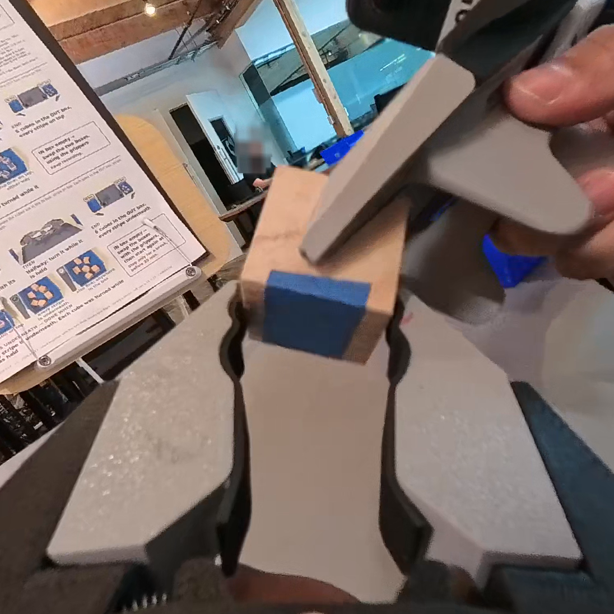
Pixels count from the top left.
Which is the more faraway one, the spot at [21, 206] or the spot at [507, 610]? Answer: The spot at [21, 206]
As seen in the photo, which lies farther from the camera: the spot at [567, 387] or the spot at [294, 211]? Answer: The spot at [567, 387]
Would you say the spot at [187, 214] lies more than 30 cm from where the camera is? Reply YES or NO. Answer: YES
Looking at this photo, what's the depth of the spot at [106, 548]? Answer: Roughly 6.2 cm
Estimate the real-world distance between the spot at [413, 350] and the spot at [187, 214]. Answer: Roughly 54.5 cm
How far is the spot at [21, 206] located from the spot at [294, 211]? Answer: Roughly 53.9 cm
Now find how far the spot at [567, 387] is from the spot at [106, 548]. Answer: Roughly 26.4 cm
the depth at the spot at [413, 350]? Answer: Roughly 10.0 cm
